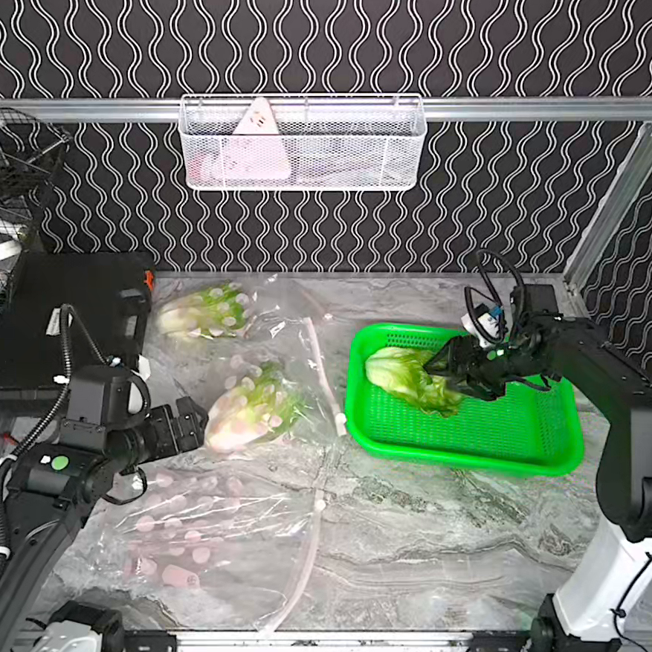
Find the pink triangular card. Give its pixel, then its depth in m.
(242, 159), 0.893 m
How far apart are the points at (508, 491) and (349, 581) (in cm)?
31.0
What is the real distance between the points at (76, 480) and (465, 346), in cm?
60.1
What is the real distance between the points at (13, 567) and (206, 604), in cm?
41.7
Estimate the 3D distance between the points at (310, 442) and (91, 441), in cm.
41.2
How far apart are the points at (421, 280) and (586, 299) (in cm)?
38.1
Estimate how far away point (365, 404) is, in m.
1.024
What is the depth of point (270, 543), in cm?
87.3
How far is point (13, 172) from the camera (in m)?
0.961
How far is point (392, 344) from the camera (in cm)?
103.8
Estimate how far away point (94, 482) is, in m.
0.544
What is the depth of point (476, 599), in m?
0.816
